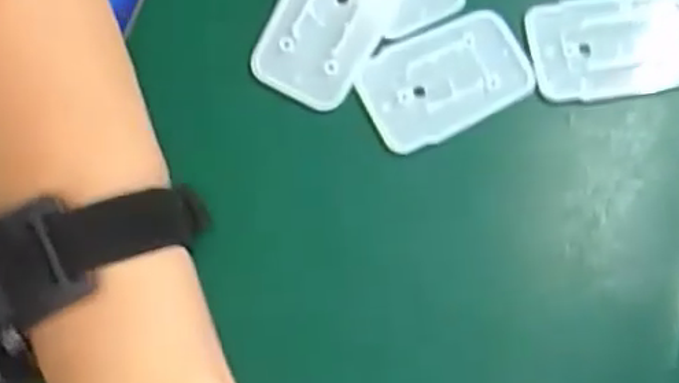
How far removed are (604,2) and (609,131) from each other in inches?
2.28

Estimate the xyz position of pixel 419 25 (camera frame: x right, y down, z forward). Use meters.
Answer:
(0.033, -0.069, 0.337)

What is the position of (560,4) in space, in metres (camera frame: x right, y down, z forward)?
(0.093, -0.078, 0.341)

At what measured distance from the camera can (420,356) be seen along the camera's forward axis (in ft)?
1.061

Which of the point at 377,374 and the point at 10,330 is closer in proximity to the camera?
the point at 10,330

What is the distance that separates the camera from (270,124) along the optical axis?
13.11 inches

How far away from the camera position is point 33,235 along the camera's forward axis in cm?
25.3

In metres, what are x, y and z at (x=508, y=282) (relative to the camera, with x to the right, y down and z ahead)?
(0.066, 0.036, 0.319)

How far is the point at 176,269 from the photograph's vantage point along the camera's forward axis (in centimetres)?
26.8

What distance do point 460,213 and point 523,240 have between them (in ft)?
0.087

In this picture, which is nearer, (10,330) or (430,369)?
(10,330)

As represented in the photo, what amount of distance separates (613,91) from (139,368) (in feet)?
0.705

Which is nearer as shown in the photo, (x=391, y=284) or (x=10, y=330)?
(x=10, y=330)

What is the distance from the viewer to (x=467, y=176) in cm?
32.4

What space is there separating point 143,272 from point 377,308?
0.106 metres

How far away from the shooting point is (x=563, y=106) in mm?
330

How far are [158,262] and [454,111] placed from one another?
5.35 inches

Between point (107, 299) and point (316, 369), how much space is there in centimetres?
10.6

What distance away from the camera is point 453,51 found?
0.334 m

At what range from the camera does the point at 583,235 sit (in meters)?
0.315

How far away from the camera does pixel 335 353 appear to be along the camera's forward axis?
32.7cm
